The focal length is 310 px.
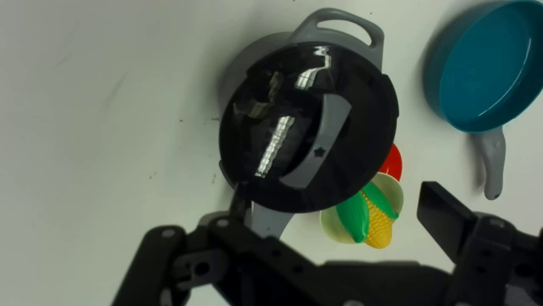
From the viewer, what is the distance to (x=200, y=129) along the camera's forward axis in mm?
262

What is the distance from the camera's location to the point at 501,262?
3.46 inches

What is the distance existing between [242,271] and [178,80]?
184mm

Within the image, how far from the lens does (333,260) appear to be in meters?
0.36

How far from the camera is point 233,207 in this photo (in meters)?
0.13

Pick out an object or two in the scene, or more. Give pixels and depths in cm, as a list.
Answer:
- lid (365, 140): 19.5 cm
- curved grey handle (316, 148): 17.8 cm
- toy corn (377, 221): 27.0 cm
- teal pan (487, 68): 29.2 cm

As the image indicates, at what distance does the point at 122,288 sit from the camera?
0.09 m

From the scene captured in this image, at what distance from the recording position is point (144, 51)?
22.8 centimetres

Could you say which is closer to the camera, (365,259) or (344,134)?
(344,134)

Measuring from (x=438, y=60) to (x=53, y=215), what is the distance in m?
0.35

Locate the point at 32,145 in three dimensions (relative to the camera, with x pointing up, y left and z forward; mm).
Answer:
(7, 185, 239)

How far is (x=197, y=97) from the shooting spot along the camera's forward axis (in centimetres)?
25.0

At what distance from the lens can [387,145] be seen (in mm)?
202

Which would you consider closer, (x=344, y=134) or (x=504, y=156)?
(x=344, y=134)

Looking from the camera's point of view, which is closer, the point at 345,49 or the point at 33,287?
the point at 345,49

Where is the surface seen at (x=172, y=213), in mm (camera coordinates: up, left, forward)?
(-55, 94, 290)

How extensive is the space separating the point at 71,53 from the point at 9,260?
7.73 inches

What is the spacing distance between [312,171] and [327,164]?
0.01 m
